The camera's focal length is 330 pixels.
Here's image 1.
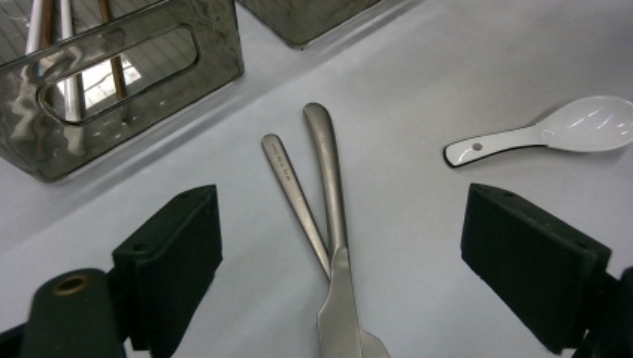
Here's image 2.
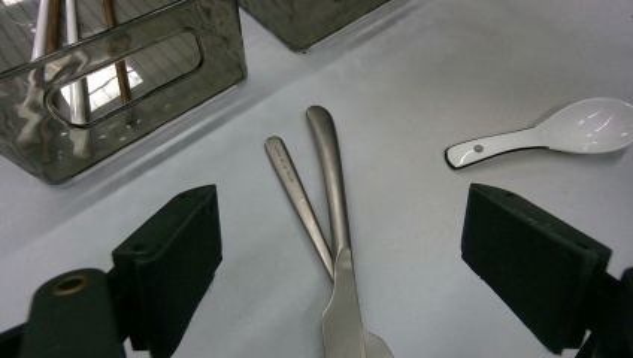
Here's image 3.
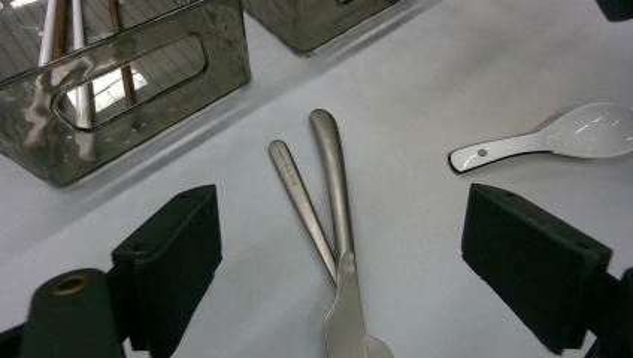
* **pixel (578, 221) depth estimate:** 208 millimeters
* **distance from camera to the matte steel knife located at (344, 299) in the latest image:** 177 millimeters
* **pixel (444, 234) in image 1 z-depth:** 197 millimeters
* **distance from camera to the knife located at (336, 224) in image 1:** 190 millimeters
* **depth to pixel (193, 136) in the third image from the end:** 217 millimeters
